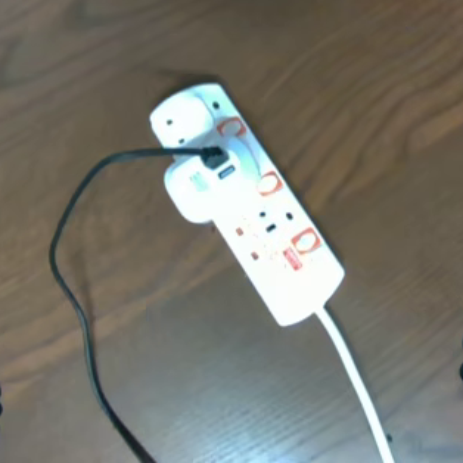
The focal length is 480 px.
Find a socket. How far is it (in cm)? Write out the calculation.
Location: (235, 195)
Endpoints: (168, 99), (312, 315)
Size in the image = √((312 - 168)² + (315 - 99)²) = 260 px
True size ≈ 20.7 cm
Depth = focal length · true size / size in the image = 480 · 20.7 / 260 = 38.2 cm
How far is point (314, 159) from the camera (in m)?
0.405
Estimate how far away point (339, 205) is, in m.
0.398
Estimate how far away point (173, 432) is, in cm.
39.2
